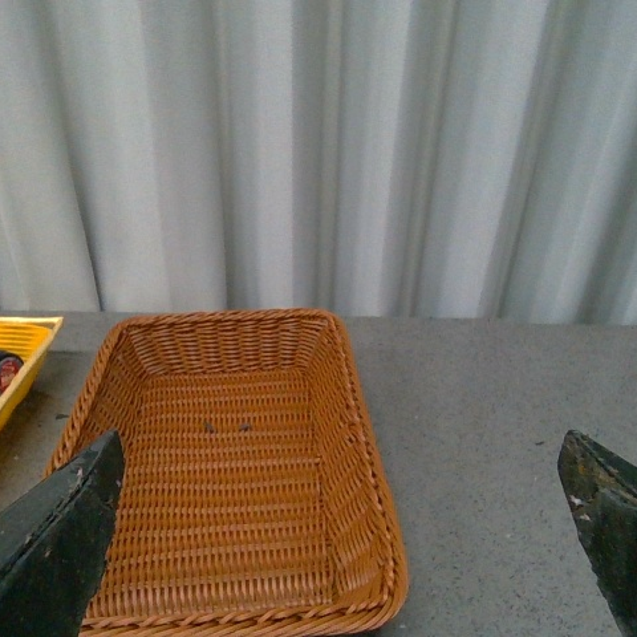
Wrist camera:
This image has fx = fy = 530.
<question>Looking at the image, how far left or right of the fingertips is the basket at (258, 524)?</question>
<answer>left 3.1cm</answer>
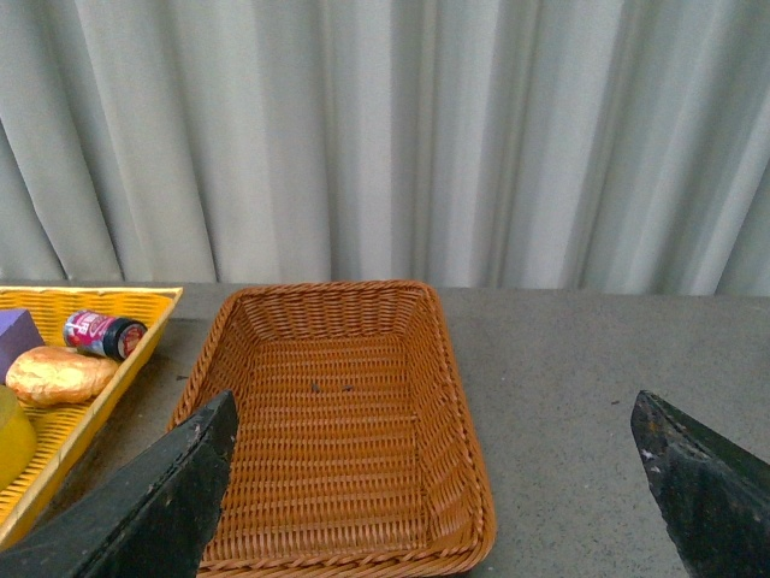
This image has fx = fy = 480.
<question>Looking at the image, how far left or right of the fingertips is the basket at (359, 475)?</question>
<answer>left 3.1cm</answer>
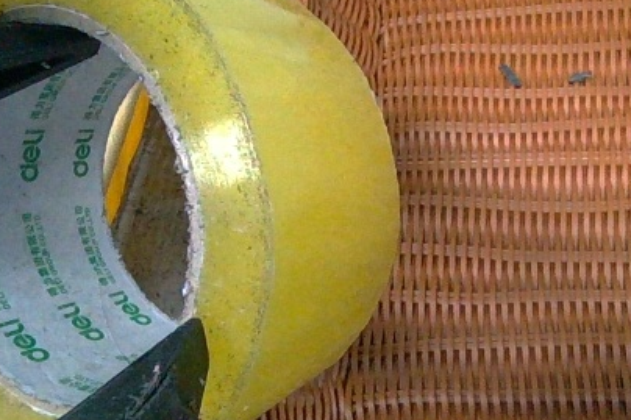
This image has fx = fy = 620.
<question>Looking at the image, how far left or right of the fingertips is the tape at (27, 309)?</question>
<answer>left 9.7cm</answer>
